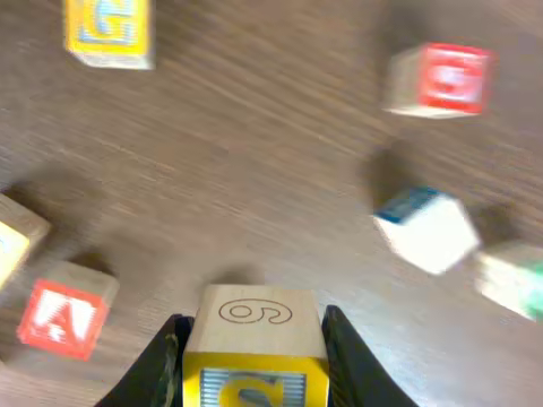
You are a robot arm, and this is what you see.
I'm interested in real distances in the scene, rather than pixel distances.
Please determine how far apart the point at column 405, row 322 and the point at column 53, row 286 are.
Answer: around 20.0 centimeters
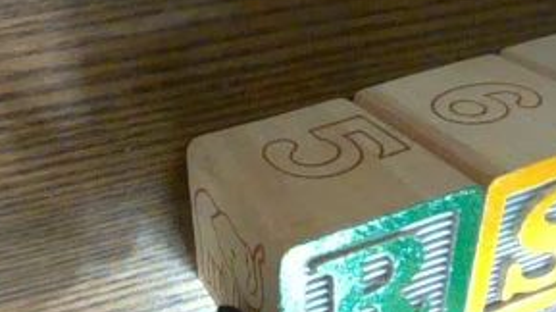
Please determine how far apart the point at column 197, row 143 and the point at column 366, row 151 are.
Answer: around 2.5 centimeters
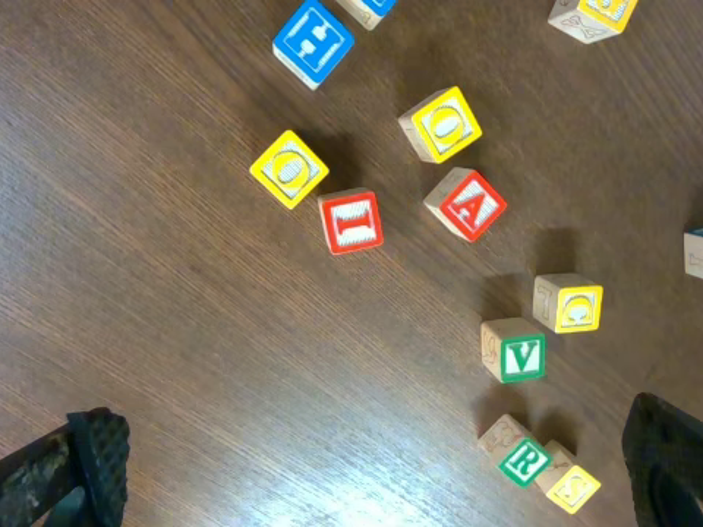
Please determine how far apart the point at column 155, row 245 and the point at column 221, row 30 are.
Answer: around 12.5 centimeters
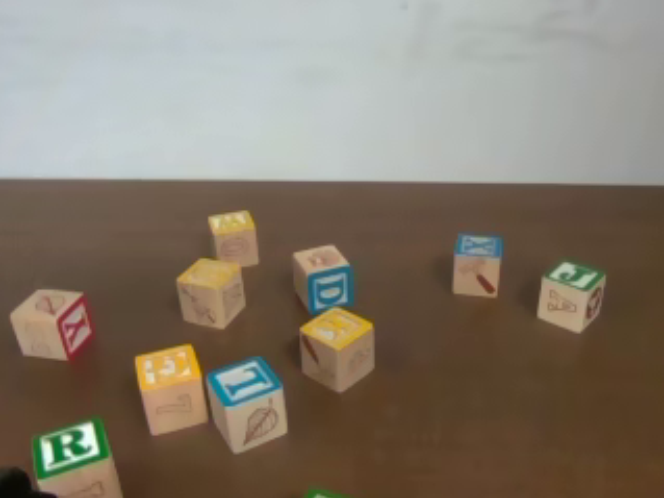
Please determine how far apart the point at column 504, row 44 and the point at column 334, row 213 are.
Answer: around 20.1 centimeters
